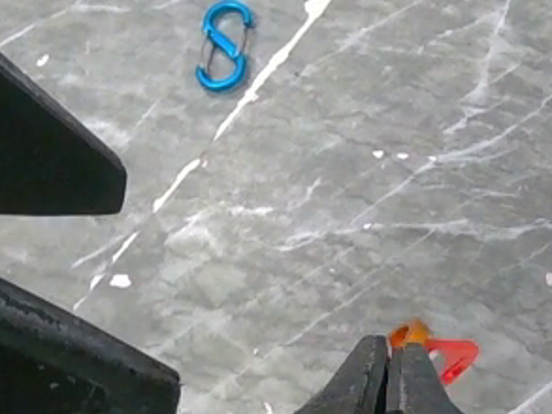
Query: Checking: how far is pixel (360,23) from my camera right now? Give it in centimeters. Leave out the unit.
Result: 36.4
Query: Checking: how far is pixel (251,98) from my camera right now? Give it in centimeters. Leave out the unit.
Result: 35.6
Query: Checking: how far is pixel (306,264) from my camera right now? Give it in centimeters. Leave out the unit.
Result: 31.1
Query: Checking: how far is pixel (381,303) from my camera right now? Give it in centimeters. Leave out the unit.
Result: 29.5
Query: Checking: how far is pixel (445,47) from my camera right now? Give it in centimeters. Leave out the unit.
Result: 34.7
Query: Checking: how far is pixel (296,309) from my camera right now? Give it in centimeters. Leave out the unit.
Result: 30.2
